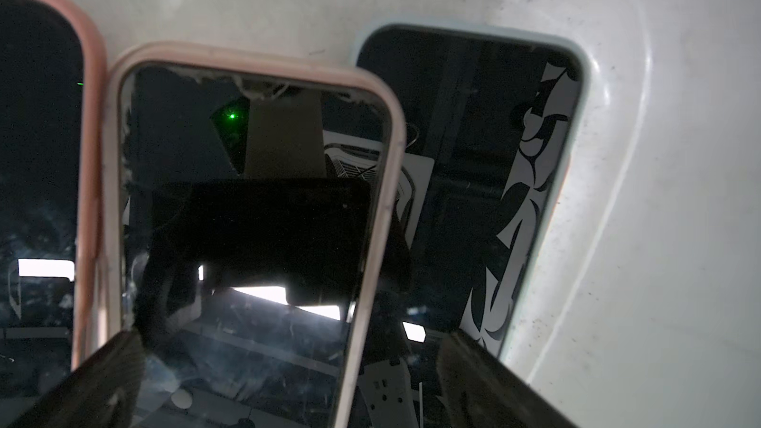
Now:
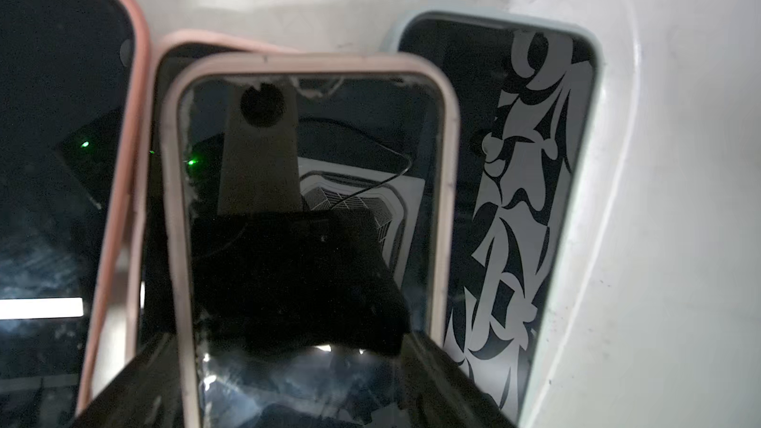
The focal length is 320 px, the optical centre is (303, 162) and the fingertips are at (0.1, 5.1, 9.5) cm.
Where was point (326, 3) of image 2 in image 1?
[297, 8]
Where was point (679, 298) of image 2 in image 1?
[668, 319]
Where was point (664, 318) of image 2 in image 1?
[649, 337]
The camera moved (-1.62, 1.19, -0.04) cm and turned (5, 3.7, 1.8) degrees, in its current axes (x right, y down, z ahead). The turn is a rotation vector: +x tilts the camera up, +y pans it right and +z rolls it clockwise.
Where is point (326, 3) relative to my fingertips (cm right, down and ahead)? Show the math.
Same point in image 1: (297, 8)
Lens distortion: small
Corrected for the turn = (297, 8) rotated by (-5, -3.7, -1.8) degrees = (273, 41)
Shift in x = 273 - 326 = -53 px
Pixels from centre = 273 - 303 = -30 px
Depth = (focal length * move right - pixels from centre * move ahead) / shift = (320 * (-1.62) - (-30) * (-0.04)) / (-53) = (-518.4 - 1.2) / (-53) = -519.6 / (-53) = 9.8 cm
Right of the camera: about 0.7 cm
Down from the camera: about -4.5 cm
From the fingertips = (right, down, depth) - fingertips = (0.7, -4.5, 9.8) - (0.1, 5.1, 9.5) = (0.6, -9.6, 0.3) cm
Between the fingers? no
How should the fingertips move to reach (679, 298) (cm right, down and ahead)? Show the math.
Same point in image 1: (668, 319)
Lens distortion: small
Corrected for the turn = (668, 319) rotated by (-5, -3.7, -1.8) degrees = (643, 332)
Shift in x = 643 - 679 = -36 px
Pixels from centre = 643 - 303 = 340 px
Depth = (focal length * move right - pixels from centre * move ahead) / shift = (320 * (-1.62) - 340 * (-0.04)) / (-36) = (-518.4 - (-13.6)) / (-36) = -504.8 / (-36) = 14.0 cm
Right of the camera: about 16.5 cm
Down from the camera: about 5.6 cm
From the fingertips = (right, down, depth) - fingertips = (16.5, 5.6, 14.0) - (0.1, 5.1, 9.5) = (16.4, 0.5, 4.5) cm
Between the fingers? no
